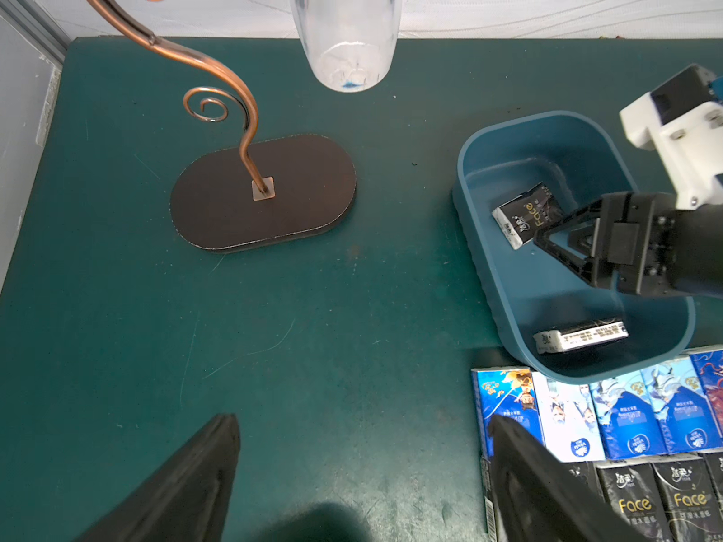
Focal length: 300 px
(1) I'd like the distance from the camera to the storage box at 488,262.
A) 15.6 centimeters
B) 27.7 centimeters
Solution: B
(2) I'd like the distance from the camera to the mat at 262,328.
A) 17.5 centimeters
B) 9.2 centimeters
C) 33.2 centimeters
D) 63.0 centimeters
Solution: C
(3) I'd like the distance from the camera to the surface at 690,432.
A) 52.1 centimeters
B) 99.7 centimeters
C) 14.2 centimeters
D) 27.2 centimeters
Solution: D
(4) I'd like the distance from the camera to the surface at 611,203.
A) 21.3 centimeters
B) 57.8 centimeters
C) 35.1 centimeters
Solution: A
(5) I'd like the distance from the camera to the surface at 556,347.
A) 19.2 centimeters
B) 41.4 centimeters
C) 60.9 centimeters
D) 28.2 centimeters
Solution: D
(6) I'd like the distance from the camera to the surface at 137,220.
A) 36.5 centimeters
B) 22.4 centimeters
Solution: A
